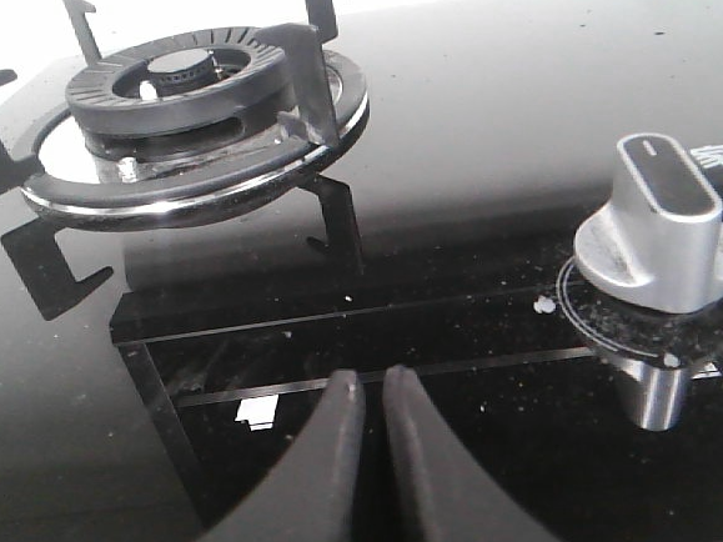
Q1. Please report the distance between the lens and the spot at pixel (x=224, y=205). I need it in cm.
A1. 26.9

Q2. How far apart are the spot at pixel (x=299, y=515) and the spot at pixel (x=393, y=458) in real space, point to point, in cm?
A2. 2.4

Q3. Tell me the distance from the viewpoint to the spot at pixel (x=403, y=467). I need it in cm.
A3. 8.3

